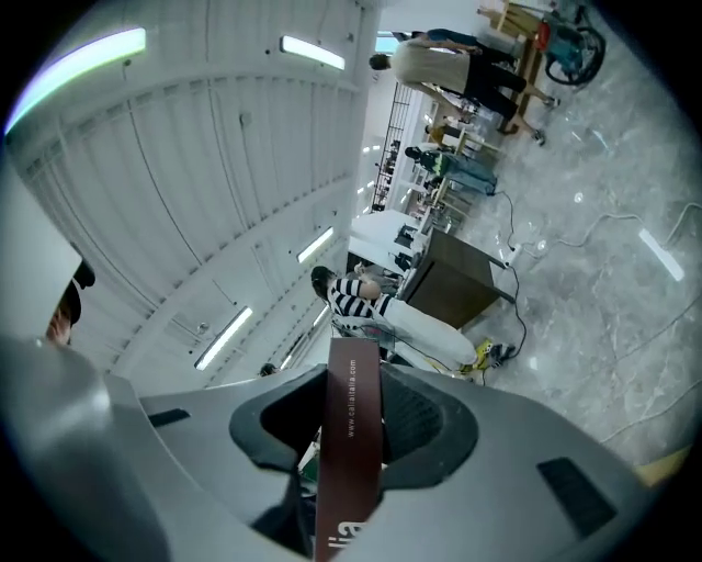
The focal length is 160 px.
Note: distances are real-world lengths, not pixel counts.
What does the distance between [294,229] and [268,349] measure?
10.140ft

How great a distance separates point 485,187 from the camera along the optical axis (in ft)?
6.11

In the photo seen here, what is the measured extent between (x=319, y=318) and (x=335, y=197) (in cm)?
392.3

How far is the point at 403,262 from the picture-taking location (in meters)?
4.30

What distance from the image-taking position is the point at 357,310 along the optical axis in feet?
3.55

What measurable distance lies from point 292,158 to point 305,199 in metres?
0.74

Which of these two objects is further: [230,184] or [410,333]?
[230,184]

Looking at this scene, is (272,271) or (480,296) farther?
(272,271)

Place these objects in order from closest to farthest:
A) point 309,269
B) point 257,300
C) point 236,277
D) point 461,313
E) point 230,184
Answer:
1. point 461,313
2. point 230,184
3. point 236,277
4. point 257,300
5. point 309,269

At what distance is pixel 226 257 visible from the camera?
174.1 centimetres

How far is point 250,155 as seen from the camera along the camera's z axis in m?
1.47

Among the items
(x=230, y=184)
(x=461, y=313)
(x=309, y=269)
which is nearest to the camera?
(x=461, y=313)

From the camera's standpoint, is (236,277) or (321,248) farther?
(321,248)

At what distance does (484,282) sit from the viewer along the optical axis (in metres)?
0.97

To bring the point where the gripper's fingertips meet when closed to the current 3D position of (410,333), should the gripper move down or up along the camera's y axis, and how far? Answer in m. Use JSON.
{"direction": "down", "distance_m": 0.275}

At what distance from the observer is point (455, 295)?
112.9 centimetres

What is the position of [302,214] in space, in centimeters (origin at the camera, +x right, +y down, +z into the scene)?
(-95.5, -127.3, 291.6)

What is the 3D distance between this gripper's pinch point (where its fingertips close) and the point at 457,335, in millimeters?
1202

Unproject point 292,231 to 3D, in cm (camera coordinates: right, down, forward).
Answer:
(-112.0, -94.4, 288.5)

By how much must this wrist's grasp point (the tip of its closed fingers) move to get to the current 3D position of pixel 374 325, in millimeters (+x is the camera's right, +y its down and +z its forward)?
(138, 209, 859)

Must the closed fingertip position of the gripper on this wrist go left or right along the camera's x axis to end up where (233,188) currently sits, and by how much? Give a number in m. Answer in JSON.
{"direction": "left", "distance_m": 1.379}

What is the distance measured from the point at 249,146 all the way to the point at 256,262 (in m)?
1.66

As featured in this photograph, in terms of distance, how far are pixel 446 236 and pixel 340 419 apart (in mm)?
1478

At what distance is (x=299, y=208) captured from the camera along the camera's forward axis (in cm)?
261.6

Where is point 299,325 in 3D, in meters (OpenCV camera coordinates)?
(-1.659, 1.372, 4.966)

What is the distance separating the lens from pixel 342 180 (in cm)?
334.9

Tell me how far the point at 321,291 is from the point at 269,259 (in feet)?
6.39
